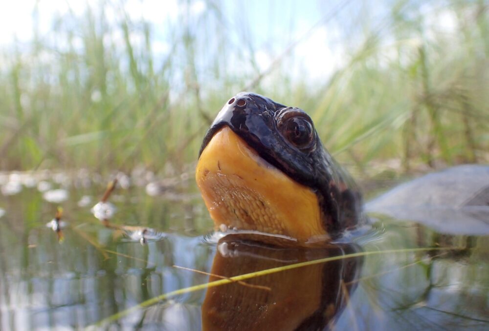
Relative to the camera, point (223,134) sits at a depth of 13 cm.
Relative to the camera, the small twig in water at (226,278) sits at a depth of 11 cm.
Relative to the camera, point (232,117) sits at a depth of 13 cm.
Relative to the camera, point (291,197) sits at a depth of 13 cm.
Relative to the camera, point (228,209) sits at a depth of 14 cm.
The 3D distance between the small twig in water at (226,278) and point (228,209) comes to 4 cm.
